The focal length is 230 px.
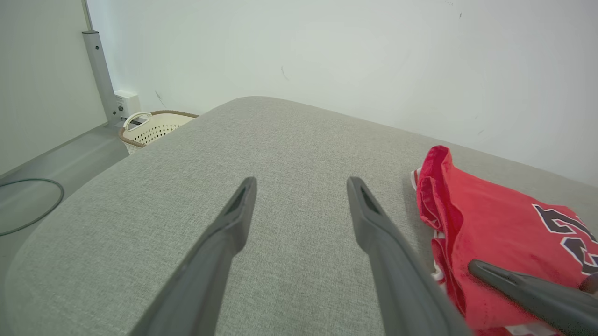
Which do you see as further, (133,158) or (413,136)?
(413,136)

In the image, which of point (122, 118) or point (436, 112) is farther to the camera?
point (122, 118)

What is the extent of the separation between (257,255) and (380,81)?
1.794 ft

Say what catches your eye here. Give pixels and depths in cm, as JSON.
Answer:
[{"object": "garment", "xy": [490, 219], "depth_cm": 22.2}]

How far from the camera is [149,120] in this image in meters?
0.749

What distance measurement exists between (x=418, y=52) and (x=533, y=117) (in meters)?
0.332

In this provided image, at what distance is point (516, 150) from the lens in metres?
0.576

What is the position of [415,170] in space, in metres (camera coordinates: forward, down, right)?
(0.311, 0.012, 0.164)

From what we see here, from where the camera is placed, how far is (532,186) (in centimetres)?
33.0

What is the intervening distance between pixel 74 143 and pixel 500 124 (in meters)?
1.227

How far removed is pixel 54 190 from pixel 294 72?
2.421ft

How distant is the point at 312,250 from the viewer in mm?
200

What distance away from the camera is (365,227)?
79 millimetres

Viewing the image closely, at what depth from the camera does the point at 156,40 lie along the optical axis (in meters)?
0.689

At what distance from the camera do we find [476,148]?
60.2 centimetres

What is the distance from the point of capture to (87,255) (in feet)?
0.594

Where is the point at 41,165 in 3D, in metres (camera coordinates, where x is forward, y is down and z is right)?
(0.613, 0.011, -0.724)
